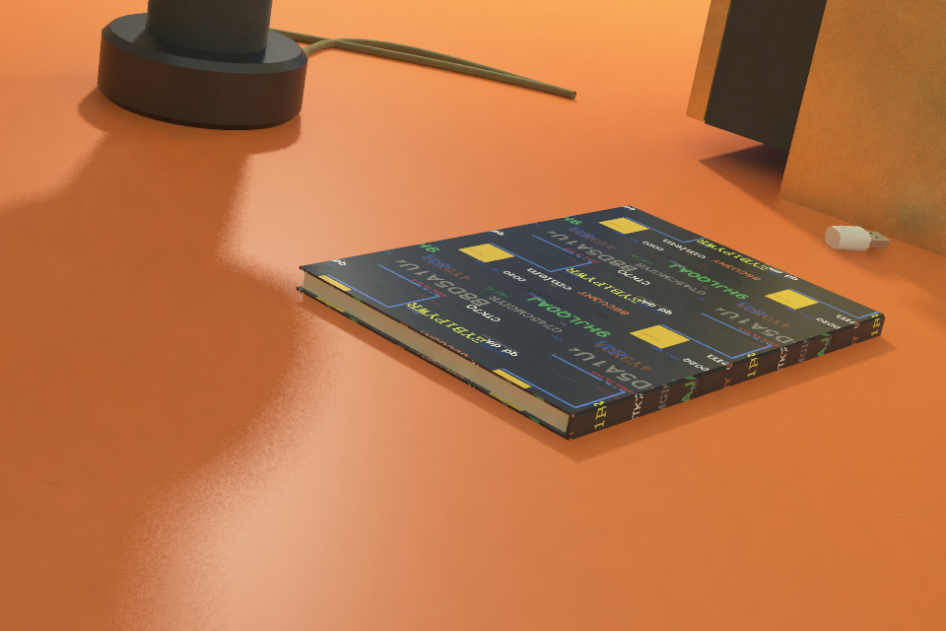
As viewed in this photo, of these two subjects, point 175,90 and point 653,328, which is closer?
point 653,328

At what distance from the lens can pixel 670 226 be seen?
30.30 inches

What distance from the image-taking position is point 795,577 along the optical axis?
1.625 feet

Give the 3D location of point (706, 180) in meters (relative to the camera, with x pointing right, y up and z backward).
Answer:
(0.127, 0.073, -0.890)

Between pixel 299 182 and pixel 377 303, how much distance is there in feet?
0.550

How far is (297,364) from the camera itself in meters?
0.578

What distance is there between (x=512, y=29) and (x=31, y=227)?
1.924ft

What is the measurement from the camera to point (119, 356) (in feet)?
1.836

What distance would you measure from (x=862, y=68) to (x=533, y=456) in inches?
15.32

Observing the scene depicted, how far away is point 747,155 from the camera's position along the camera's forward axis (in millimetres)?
956

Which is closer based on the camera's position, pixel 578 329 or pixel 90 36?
pixel 578 329

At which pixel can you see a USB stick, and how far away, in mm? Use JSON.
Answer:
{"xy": [853, 239], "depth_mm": 808}

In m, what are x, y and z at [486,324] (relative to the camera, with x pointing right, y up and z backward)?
(0.005, -0.004, -0.616)

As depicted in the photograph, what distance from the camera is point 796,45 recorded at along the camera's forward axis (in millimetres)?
890

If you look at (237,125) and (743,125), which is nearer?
(237,125)

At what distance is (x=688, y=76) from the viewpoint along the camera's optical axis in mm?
1130

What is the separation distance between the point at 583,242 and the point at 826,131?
0.200 metres

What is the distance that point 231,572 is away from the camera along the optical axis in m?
0.445
